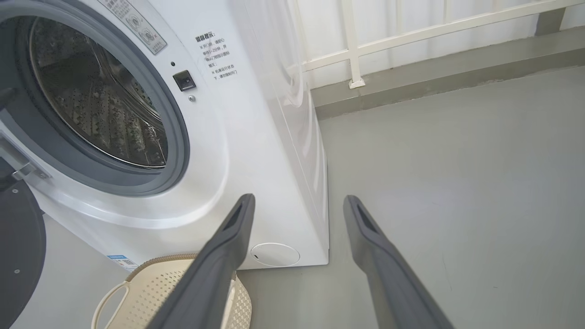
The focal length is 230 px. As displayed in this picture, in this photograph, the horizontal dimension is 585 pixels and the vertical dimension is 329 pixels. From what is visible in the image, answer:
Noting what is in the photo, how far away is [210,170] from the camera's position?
0.373 meters

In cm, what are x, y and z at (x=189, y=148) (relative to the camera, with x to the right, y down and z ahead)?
(-16.4, -2.3, 35.3)

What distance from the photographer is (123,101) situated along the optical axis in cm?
59.4

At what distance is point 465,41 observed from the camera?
968mm

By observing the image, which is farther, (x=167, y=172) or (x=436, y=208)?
(x=436, y=208)

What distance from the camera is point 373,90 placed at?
0.976m

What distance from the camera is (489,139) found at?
0.638 metres

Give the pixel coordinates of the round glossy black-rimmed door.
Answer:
[20,256]

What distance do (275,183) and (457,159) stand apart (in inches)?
22.28

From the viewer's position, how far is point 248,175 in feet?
1.129

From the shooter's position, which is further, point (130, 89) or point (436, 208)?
point (130, 89)

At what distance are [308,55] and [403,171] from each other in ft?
2.123

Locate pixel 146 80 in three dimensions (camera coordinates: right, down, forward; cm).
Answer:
(-18.9, -10.8, 28.2)

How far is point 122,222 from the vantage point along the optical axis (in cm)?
47.5

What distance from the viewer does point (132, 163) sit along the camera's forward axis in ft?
1.640

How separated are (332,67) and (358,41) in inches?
6.85

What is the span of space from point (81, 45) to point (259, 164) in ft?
1.986

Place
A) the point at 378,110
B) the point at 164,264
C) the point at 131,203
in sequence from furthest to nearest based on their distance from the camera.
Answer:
the point at 378,110, the point at 164,264, the point at 131,203
